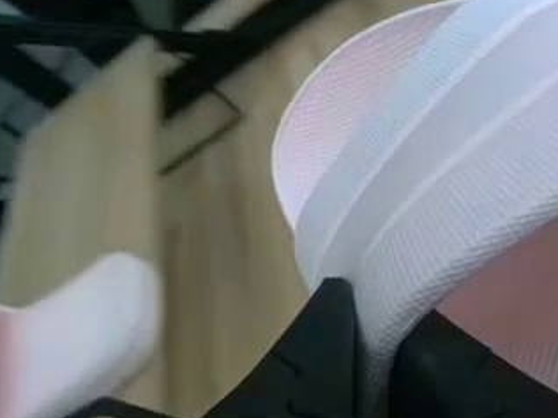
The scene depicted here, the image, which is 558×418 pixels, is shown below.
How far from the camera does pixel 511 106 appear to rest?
95 millimetres

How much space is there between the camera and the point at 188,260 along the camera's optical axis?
0.624 m

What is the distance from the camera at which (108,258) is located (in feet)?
1.350

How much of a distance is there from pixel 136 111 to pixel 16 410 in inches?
10.27

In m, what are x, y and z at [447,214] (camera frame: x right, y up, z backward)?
(0.027, -0.001, -0.089)

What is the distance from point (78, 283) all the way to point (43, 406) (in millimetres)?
84

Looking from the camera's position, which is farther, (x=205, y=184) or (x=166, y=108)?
(x=166, y=108)

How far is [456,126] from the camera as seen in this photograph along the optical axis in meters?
0.102

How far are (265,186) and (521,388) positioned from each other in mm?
541

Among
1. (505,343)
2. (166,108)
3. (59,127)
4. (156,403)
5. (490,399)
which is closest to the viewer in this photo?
(490,399)

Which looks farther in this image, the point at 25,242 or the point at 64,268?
the point at 25,242

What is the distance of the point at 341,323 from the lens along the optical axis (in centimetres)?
8.4

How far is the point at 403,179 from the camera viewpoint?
10.5 centimetres

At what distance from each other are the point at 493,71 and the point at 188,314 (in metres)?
0.511

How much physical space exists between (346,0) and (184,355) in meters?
0.436

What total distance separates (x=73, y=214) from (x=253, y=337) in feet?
0.617

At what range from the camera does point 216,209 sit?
635 millimetres

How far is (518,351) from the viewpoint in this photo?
0.442 feet

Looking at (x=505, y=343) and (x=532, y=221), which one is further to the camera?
(x=505, y=343)

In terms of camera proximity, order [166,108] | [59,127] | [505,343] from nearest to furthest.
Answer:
[505,343], [59,127], [166,108]

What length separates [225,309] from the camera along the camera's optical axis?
0.552 metres

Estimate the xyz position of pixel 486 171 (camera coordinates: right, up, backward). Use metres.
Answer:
(0.033, 0.006, -0.088)

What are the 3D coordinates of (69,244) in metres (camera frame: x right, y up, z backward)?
(-0.168, -0.029, -0.477)
